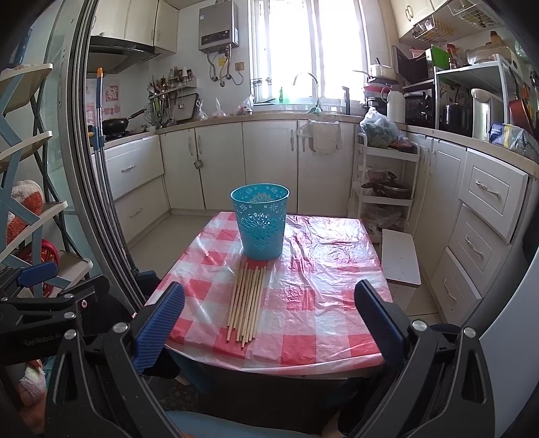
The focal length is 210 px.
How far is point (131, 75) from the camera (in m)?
1.333
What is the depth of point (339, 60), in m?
1.356
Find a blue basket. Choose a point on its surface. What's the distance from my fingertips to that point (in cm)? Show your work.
Where the fingertips would meet: pixel (271, 282), depth ≈ 12.9 cm
Blue basket: pixel (259, 204), depth ≈ 41.9 cm
Ahead = object depth - fingertip depth = 41.9 - 12.9 = 29.0 cm
Right of the fingertips ≈ -2.2 cm
Down from the fingertips ≈ -7.9 cm
Distance = √(ahead² + right² + down²) = √(29.0² + (-2.2)² + (-7.9)²) = 30.1 cm
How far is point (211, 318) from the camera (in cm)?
34.4
